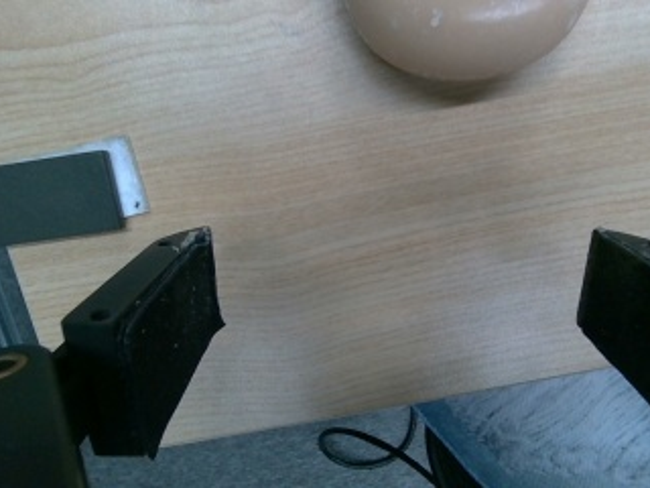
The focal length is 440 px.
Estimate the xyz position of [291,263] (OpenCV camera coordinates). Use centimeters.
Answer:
(-0.9, 0.5, 12.0)

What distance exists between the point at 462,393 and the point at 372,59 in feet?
0.31

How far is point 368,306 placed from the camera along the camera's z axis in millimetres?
121

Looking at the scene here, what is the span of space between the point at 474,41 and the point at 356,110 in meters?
0.03

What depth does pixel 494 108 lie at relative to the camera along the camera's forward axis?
0.11 metres

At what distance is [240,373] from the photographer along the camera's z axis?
128mm

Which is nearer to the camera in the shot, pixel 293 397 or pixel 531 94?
pixel 531 94

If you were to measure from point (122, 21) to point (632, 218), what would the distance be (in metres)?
0.14

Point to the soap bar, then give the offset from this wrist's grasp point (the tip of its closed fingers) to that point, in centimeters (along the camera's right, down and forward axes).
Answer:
(466, 31), offset (1.0, -4.8, -2.8)

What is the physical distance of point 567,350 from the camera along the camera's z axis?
4.68 inches

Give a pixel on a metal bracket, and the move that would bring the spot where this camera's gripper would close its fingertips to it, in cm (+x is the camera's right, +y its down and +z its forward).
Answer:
(33, 194), offset (-9.2, -1.9, 0.5)

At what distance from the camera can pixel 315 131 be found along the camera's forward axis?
11.2 cm

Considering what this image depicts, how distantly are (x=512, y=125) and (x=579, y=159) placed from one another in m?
0.02

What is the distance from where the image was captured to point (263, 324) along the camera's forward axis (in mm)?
124

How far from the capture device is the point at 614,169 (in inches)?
4.25

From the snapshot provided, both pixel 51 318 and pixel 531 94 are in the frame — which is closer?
pixel 531 94

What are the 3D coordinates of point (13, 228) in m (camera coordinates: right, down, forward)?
(-0.082, -0.004, 0.120)

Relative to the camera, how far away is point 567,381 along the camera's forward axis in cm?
12.6
